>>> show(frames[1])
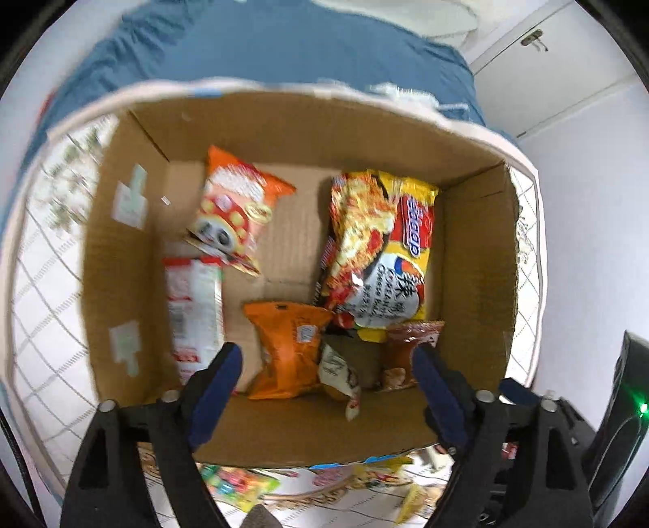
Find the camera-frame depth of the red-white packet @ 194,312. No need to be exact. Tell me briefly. I'd say 21 cm.
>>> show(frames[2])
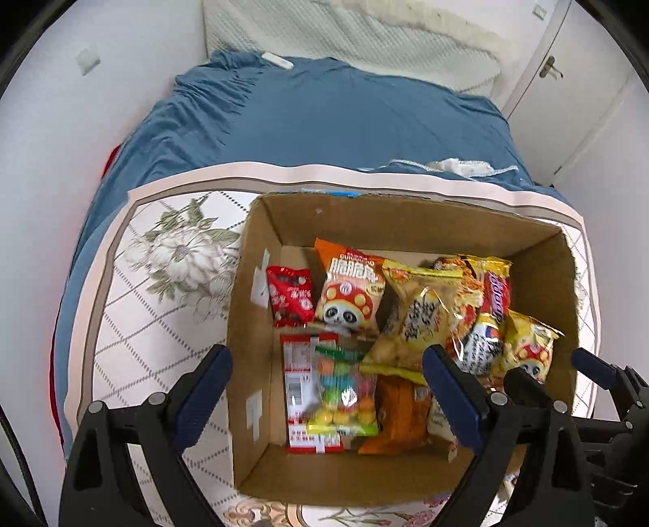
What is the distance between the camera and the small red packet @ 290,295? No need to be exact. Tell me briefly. Looks like 25 cm.
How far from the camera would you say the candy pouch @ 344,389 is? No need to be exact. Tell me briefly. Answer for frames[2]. 24 cm, roughly.
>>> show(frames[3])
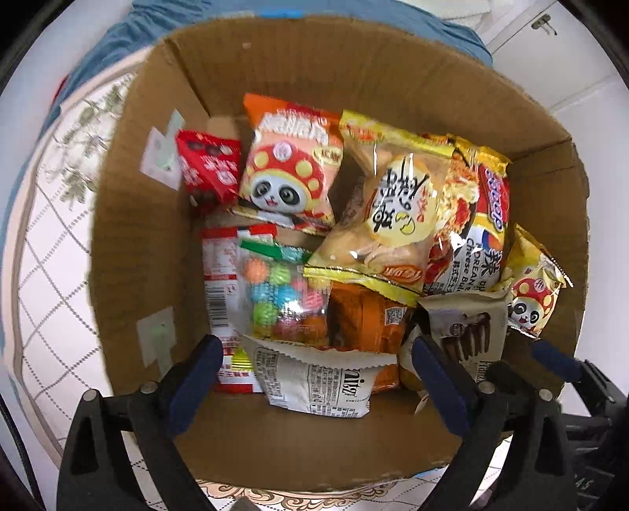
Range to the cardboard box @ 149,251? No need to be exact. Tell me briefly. I'd estimate 13 cm.
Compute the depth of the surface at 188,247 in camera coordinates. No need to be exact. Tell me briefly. Maybe 18 cm.
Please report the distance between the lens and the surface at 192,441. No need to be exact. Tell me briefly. 11 cm from the camera.
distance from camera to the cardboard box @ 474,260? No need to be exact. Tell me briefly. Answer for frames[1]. It's roughly 21 cm from the lens.
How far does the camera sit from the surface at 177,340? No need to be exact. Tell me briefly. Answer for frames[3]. 16 cm, roughly.
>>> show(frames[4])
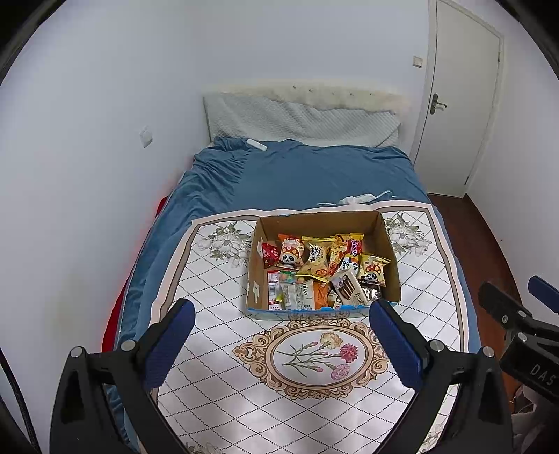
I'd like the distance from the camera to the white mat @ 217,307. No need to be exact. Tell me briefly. Looks like 50 cm.
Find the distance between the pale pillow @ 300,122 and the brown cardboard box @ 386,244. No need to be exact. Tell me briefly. I get 123 cm.
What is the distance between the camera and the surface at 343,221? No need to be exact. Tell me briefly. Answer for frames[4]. Approximately 58 cm.
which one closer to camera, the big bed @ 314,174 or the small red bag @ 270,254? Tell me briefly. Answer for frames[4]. The small red bag is nearer.
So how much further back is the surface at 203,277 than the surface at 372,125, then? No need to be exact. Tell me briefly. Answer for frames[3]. It's 4 cm farther away.
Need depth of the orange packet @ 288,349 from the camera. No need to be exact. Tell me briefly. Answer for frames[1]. About 22 cm from the camera.
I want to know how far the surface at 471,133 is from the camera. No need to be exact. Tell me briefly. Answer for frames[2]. The depth is 73 cm.
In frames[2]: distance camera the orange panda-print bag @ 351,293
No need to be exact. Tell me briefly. Depth: 24 cm.
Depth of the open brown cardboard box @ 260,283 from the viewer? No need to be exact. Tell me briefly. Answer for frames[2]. About 23 cm.
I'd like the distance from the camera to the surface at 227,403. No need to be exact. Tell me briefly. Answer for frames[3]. It's about 16 cm away.
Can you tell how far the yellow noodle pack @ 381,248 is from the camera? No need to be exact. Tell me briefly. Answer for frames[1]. 23 cm, roughly.
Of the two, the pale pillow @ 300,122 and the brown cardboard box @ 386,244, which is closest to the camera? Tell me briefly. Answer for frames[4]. Looks like the brown cardboard box.
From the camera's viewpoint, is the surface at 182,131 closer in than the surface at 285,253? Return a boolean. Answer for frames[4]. false
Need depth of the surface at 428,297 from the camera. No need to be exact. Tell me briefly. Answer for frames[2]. Maybe 23 cm.
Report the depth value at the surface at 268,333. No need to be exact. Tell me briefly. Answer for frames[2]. That's 26 cm.
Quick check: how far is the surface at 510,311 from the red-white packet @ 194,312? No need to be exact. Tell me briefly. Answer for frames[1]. Approximately 29 cm.
